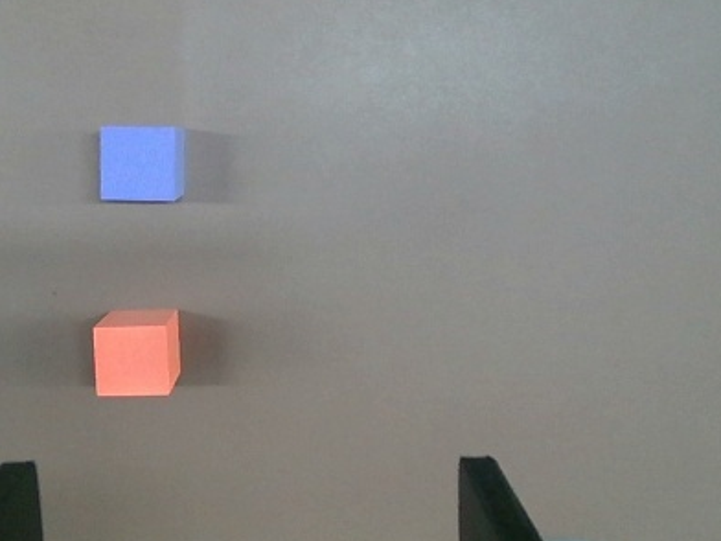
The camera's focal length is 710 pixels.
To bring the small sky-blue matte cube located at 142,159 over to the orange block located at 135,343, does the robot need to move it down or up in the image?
down

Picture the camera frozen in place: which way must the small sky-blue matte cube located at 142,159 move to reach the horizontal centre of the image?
right

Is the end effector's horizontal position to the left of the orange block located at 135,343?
no

